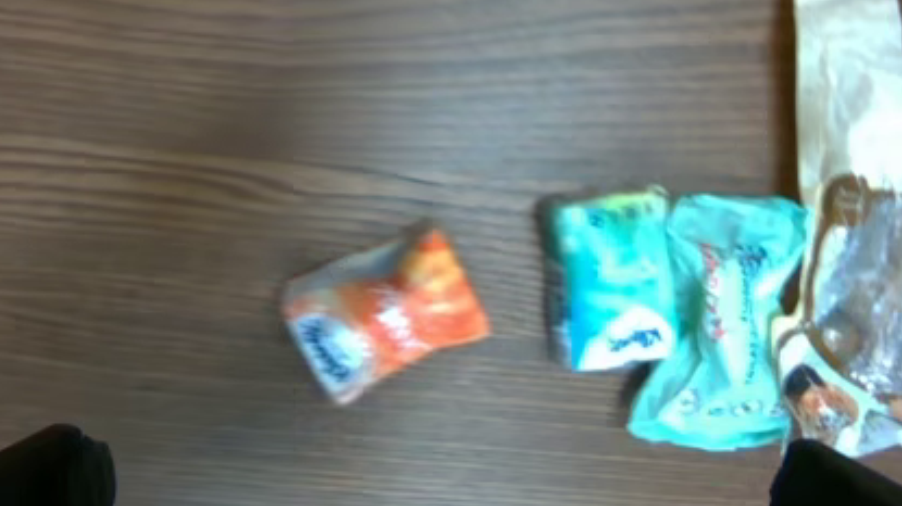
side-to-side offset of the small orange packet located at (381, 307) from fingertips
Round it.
2 cm to the left
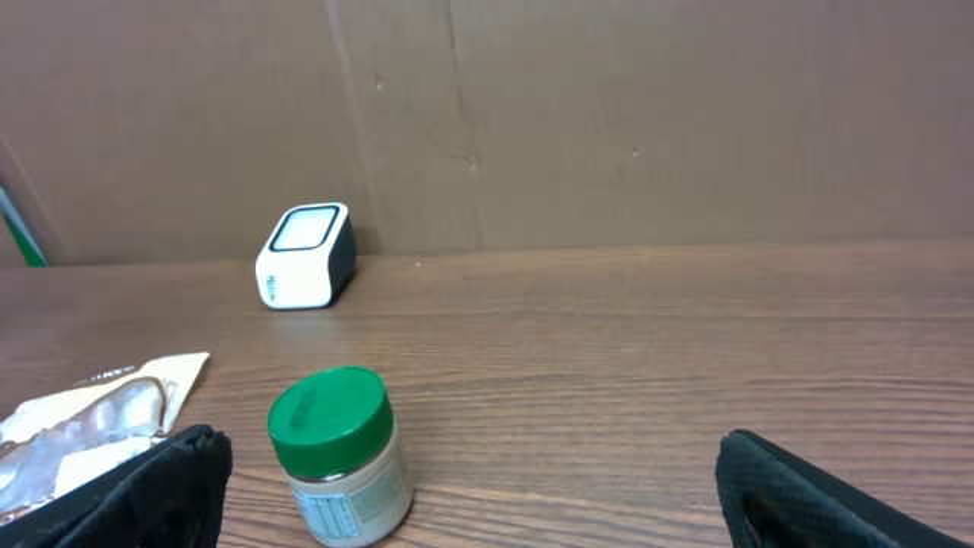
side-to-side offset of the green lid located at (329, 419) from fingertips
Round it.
8 cm to the left
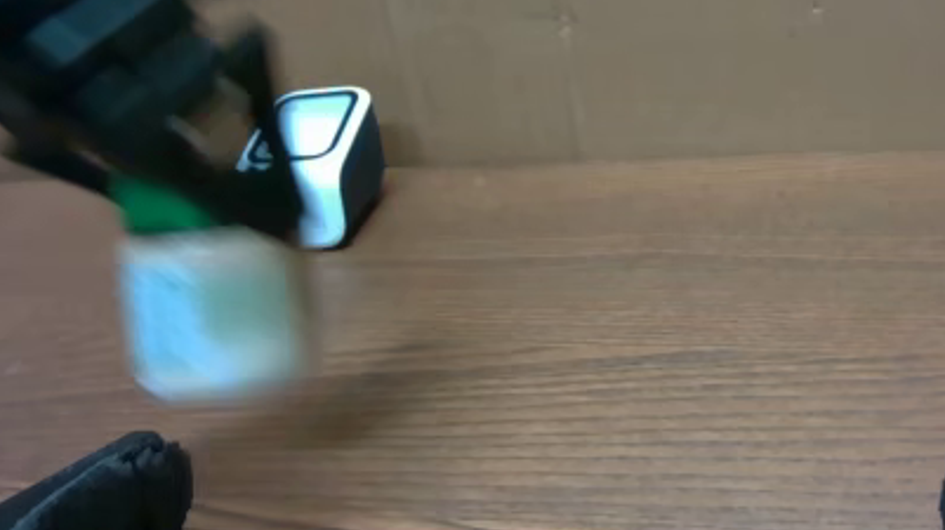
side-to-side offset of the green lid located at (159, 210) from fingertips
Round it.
16 cm to the left
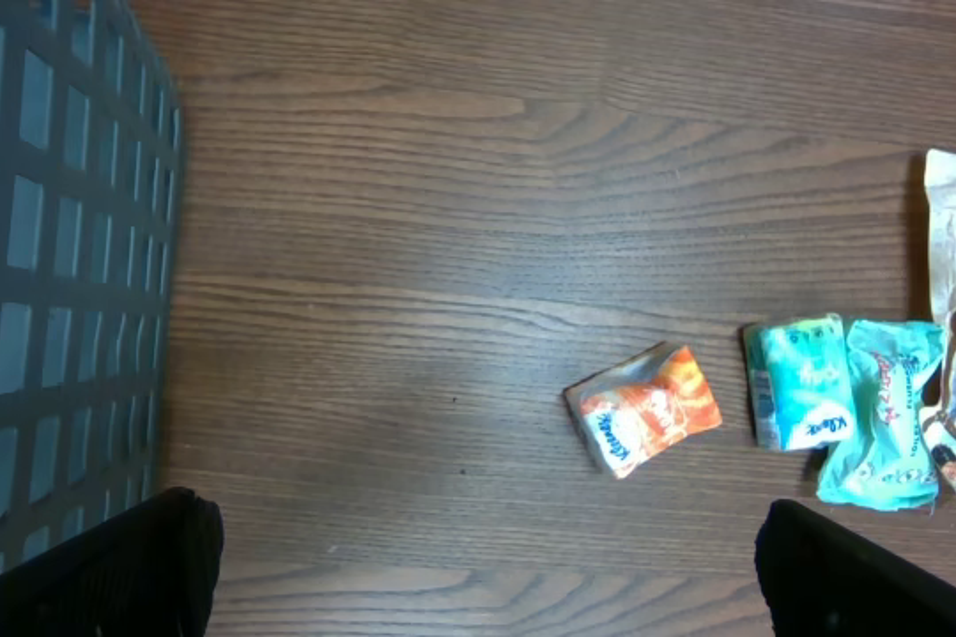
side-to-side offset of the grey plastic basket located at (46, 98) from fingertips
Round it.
13 cm to the left
